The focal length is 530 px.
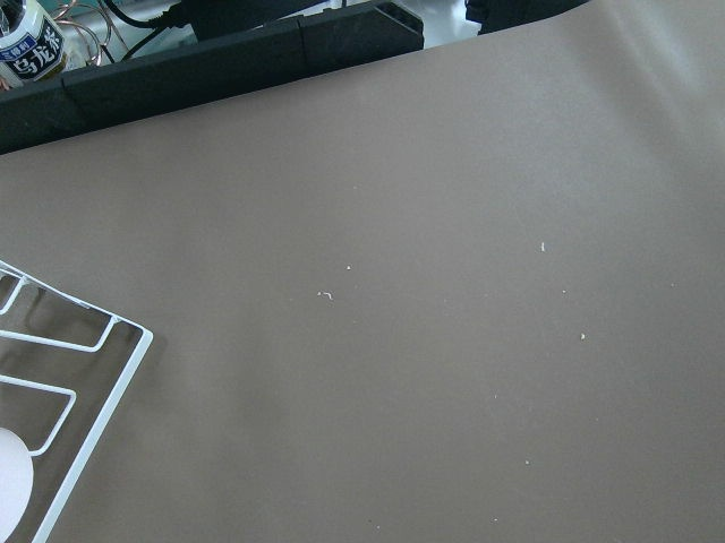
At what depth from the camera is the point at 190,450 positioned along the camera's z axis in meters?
0.348

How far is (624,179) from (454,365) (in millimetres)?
203

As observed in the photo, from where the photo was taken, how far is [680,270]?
0.387 meters

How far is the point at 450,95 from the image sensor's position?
44.1 centimetres

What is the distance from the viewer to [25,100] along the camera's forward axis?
0.389 m

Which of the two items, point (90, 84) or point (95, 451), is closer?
point (95, 451)

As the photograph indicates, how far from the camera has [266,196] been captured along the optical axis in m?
0.411

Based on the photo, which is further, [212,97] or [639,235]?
[212,97]

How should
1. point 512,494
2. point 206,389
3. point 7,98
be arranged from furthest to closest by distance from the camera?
point 7,98, point 206,389, point 512,494

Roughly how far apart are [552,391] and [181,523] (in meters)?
0.257

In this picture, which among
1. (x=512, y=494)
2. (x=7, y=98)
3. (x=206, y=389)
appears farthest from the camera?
(x=7, y=98)

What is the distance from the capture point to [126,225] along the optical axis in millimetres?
403

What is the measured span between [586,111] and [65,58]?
0.421 metres

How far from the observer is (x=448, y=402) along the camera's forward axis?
357 mm

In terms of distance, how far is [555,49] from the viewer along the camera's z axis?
0.456m

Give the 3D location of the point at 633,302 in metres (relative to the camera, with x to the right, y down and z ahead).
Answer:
(0.195, 0.020, 0.379)

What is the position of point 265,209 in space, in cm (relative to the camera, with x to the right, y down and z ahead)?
(-7.5, -5.0, 40.7)

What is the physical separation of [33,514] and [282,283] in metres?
0.218

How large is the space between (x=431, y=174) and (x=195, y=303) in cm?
20.4

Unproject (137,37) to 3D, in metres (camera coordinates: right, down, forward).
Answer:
(-0.238, -0.251, 0.555)

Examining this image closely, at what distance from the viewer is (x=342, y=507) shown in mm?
335

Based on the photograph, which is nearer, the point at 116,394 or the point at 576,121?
the point at 116,394

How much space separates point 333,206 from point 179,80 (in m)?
0.158
